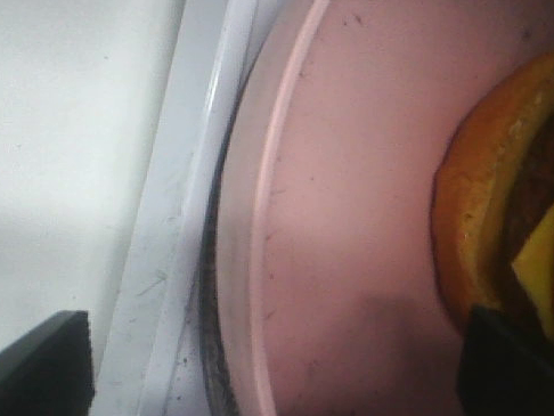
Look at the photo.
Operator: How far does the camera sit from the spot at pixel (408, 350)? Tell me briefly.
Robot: Roughly 8.0 in from the viewpoint.
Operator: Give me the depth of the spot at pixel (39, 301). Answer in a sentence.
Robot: It's 7.0 in away.
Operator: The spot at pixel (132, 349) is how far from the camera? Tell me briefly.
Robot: Somewhere near 6.3 in.
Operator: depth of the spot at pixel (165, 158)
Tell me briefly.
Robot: About 6.4 in.
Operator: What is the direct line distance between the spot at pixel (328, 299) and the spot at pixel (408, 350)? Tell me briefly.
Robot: 1.7 in or so.
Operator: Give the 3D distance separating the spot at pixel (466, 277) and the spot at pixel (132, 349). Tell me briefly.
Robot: ~4.4 in
